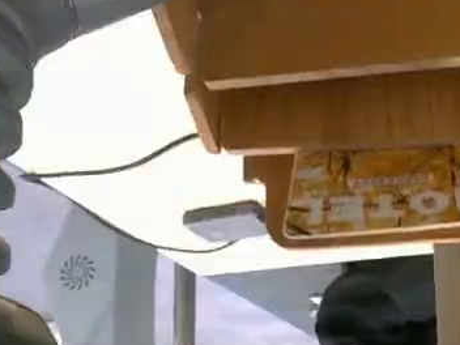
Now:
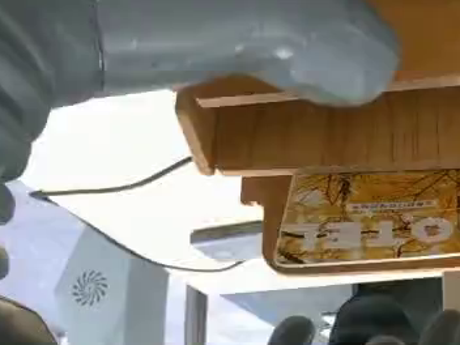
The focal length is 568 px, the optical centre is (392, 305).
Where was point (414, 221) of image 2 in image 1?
[412, 195]
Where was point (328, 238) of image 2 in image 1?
[332, 211]
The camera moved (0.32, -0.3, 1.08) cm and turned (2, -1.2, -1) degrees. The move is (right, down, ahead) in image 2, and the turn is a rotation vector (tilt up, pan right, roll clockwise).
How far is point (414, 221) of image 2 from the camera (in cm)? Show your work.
Same point in image 1: (412, 195)
Lens distortion: small
Without the rotation = (412, 195) rotated by (-2, 1.2, 1) degrees = (425, 216)
Parallax in x = 425 - 414 = 11 px
Pixels from centre = 425 - 392 = 33 px
Depth = (focal length * move right - pixels from centre * move ahead) / parallax = (568 * 0.32 - 33 * 1.08) / 11 = (181.76 - 35.64) / 11 = 146.12 / 11 = 13.3 cm
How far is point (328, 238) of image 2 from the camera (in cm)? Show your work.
Same point in image 1: (332, 211)
Lens distortion: small
Without the rotation = (332, 211) rotated by (-2, 1.2, 1) degrees = (346, 231)
Parallax in x = 346 - 328 = 18 px
Pixels from centre = 346 - 392 = -46 px
Depth = (focal length * move right - pixels from centre * move ahead) / parallax = (568 * 0.32 - (-46) * 1.08) / 18 = (181.76 - (-49.68)) / 18 = 231.44 / 18 = 12.9 cm
